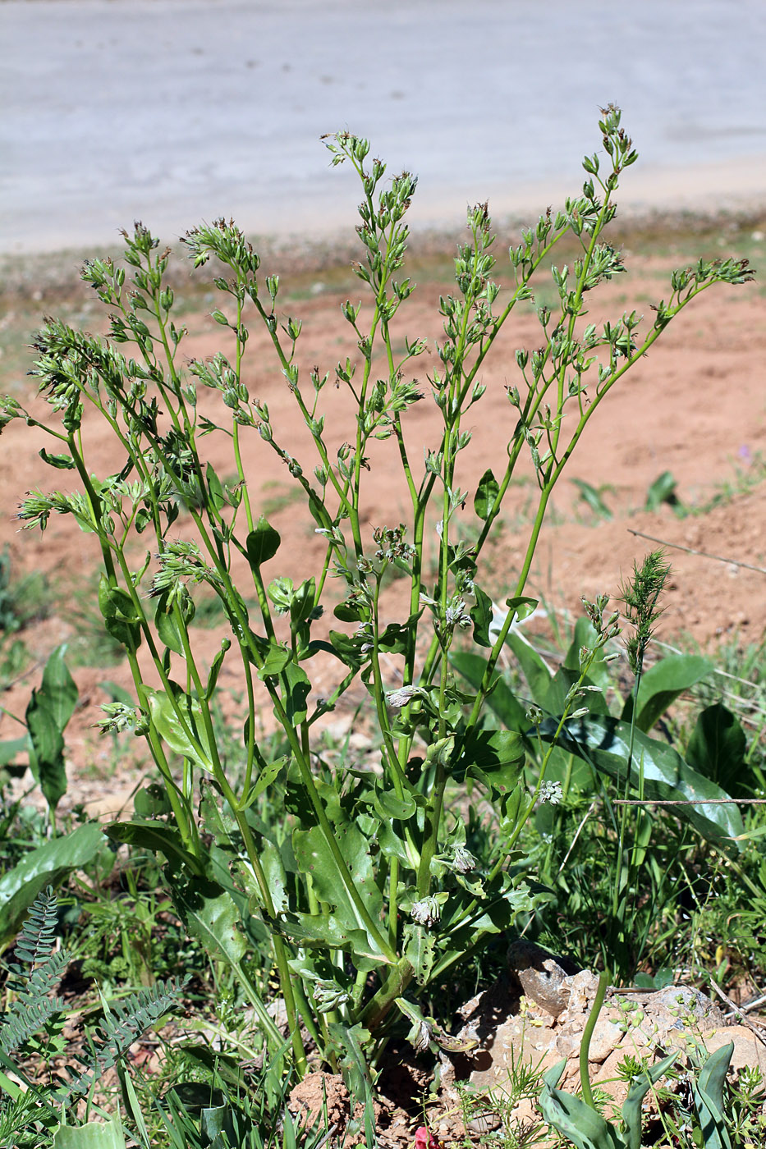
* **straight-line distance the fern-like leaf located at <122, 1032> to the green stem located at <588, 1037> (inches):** 10.0
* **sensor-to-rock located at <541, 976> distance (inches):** 31.6
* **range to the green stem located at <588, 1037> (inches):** 27.7
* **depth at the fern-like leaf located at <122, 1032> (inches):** 30.3
